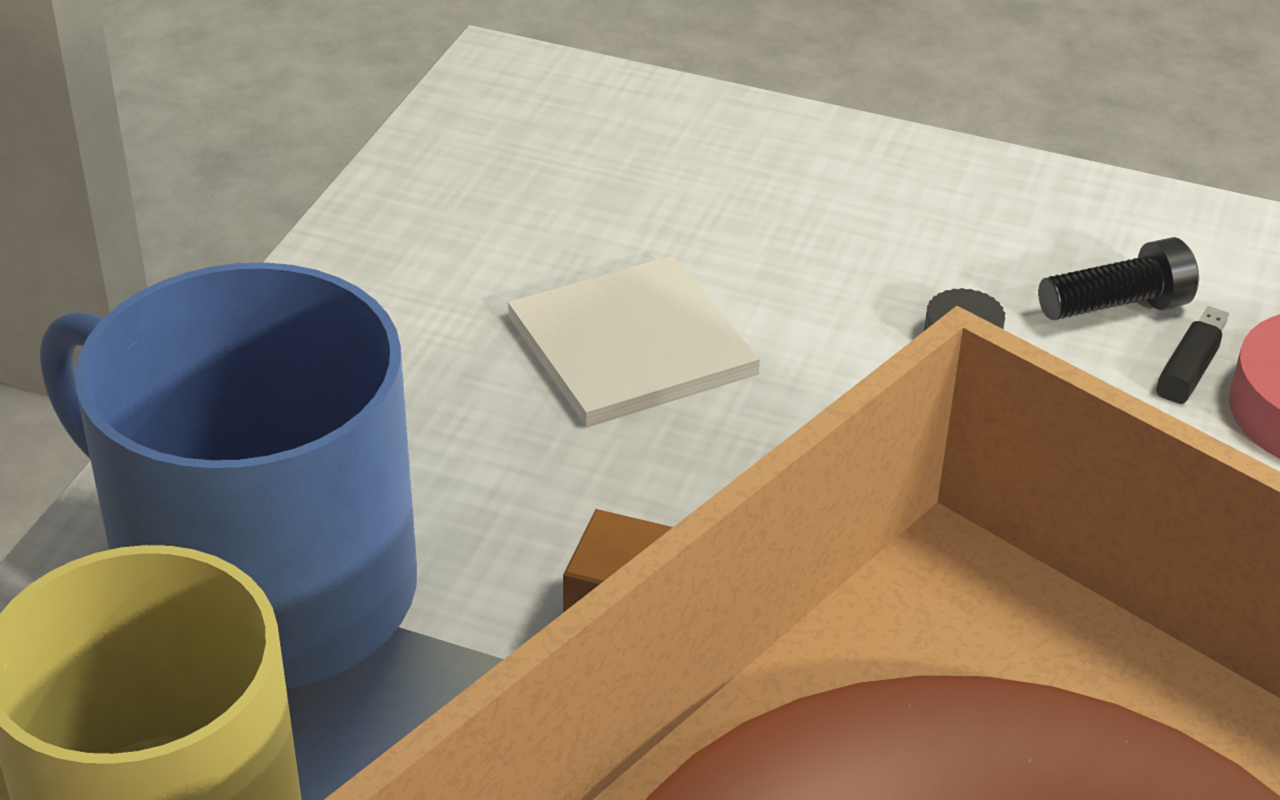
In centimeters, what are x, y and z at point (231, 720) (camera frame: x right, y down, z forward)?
(-9.9, 7.7, 51.4)

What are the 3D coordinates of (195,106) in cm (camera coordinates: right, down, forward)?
(-46.5, -30.7, 222.7)

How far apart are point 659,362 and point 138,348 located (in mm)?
186

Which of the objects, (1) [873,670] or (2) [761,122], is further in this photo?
(2) [761,122]

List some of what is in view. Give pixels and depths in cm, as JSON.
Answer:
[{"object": "tile", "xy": [632, 340], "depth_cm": 73.9}, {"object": "mug", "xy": [246, 399], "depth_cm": 66.2}]

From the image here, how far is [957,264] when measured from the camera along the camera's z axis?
0.79 meters

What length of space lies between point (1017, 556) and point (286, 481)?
0.771ft

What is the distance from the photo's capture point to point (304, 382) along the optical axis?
25.87 inches

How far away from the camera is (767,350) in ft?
2.45

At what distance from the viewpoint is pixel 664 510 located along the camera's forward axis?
0.68 metres

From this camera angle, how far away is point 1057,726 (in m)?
0.60

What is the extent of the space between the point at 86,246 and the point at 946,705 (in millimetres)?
1266

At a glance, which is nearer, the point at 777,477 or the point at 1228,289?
the point at 777,477

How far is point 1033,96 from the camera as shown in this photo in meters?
2.27

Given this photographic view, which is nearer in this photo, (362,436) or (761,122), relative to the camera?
(362,436)

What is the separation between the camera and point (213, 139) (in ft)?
7.16

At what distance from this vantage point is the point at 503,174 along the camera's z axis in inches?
32.52

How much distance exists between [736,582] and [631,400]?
13.1 cm
